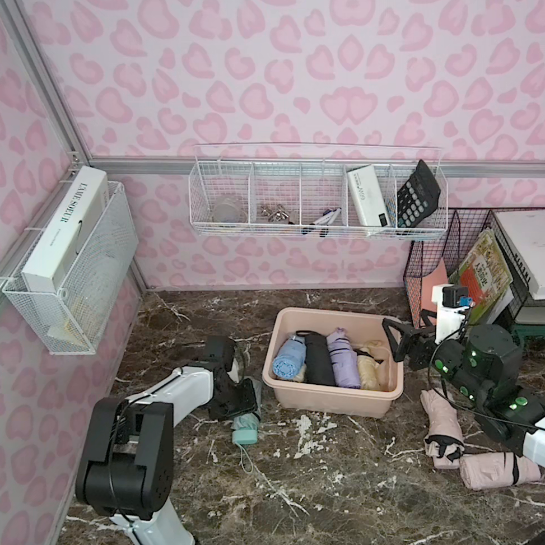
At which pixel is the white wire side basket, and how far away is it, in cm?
(68, 297), 70.9 cm
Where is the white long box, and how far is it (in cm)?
(56, 251), 68.7 cm
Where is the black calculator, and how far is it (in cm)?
(414, 200), 93.9 cm
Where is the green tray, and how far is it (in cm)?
(519, 330), 99.3 cm
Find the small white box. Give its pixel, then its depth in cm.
(367, 195), 93.1 cm
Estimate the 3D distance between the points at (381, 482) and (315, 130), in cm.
77.6
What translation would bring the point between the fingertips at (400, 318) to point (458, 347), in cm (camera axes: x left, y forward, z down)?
-7.4, -9.5, 4.7
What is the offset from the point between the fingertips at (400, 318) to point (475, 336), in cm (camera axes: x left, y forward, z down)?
-7.0, -17.9, 2.7
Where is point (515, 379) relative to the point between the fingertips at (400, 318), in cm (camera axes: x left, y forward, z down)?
-13.2, -16.3, 8.8
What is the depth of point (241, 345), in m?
1.105
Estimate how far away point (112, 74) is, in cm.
83.5
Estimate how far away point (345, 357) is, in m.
0.957
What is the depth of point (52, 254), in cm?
68.4
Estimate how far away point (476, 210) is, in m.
1.078
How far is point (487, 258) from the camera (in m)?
1.037
